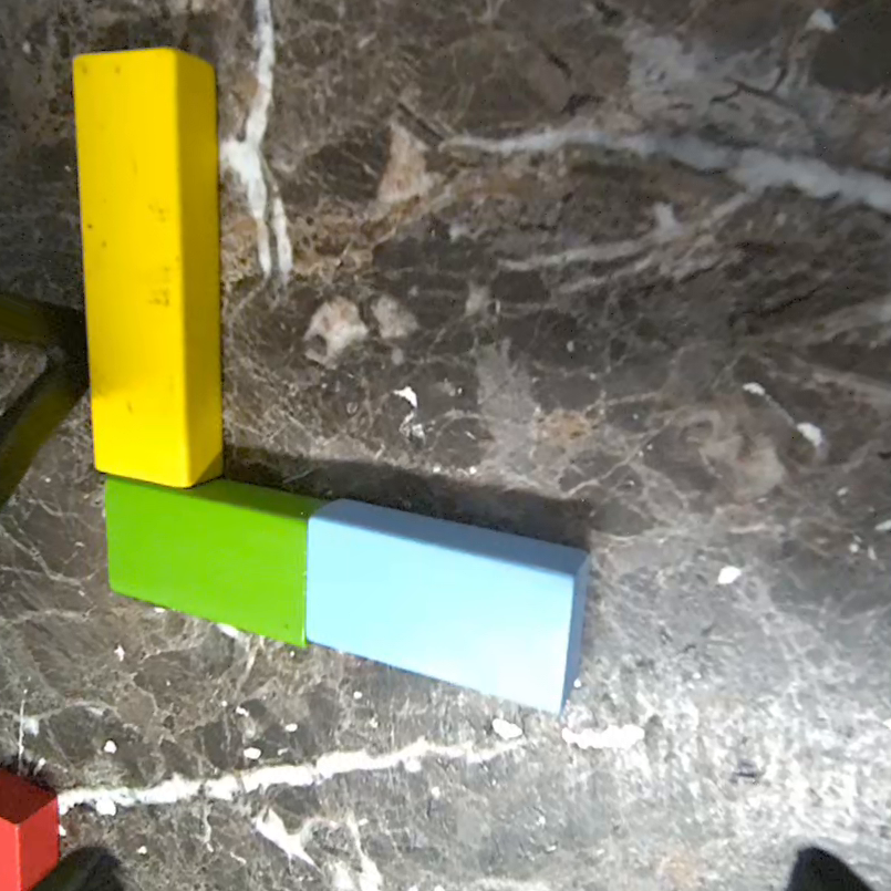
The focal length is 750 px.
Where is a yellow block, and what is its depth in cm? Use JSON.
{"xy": [148, 92], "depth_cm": 16.1}
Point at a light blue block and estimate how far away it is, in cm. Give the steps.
Location: (444, 600)
Opposite edges: (307, 574), (581, 634)
Size in pixels = sqrt((581 - 307)^2 + (634 - 574)^2) = 280 px
True size: about 6.0 cm
Depth = focal length * true size / size in pixels = 750 * 6.0 / 280 = 16.1 cm
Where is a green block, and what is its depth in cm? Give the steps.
Location: (207, 549)
Opposite edges: (196, 615), (222, 480)
Size in pixels = sqrt((222 - 196)^2 + (615 - 480)^2) = 137 px
True size: about 3.2 cm
Depth = focal length * true size / size in pixels = 750 * 3.2 / 137 = 17.5 cm
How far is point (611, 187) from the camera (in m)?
0.14
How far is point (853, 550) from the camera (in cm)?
13.5
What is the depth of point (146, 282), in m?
0.17
